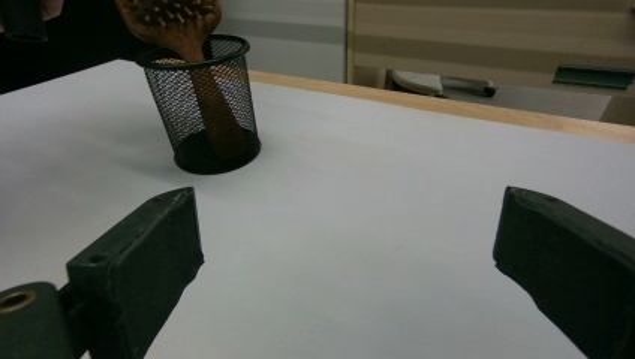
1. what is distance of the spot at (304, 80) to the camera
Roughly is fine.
about 21 inches
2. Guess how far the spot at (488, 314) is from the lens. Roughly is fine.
about 7 inches
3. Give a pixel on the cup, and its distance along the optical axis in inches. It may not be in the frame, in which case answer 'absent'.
(204, 112), 10 inches
